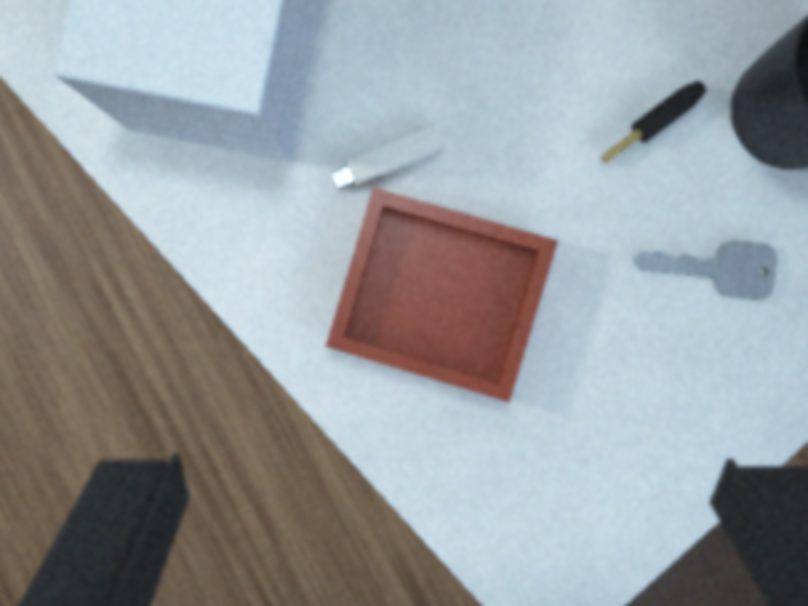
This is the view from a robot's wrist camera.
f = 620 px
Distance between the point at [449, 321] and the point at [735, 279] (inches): 4.6
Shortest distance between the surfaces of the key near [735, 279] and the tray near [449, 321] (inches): 1.3
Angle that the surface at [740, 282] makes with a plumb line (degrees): 89
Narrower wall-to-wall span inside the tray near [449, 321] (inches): 2.2
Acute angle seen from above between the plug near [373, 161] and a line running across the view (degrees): 23
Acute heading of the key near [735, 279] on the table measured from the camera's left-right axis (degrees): 6
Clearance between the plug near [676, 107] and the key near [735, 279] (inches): 1.5
